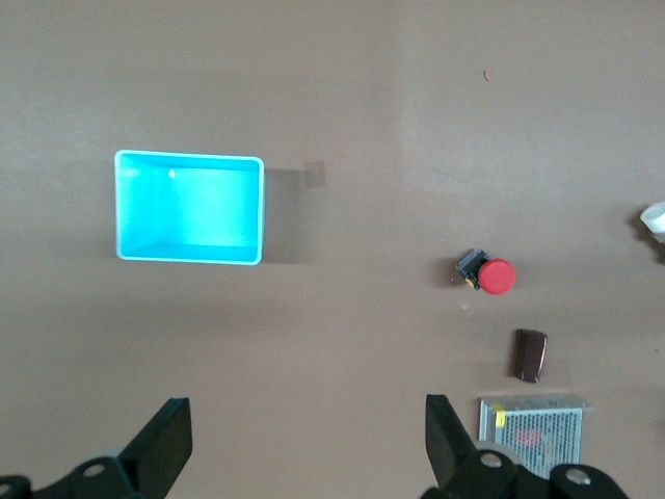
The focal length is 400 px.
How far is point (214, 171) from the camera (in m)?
0.462
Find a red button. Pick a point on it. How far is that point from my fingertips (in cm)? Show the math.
Where the fingertips would meet: at (310, 406), depth ≈ 16.4 cm
Red button: at (497, 272), depth ≈ 41.9 cm
Ahead = object depth - fingertip depth = 41.9 - 16.4 = 25.5 cm
Right of the fingertips ≈ 17.9 cm
Down from the fingertips ≈ -4.3 cm
Straight-line distance = sqrt(ahead^2 + right^2 + down^2) = sqrt(25.5^2 + 17.9^2 + (-4.3)^2) = 31.5 cm
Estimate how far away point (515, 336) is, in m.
0.509
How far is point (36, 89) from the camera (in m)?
0.440
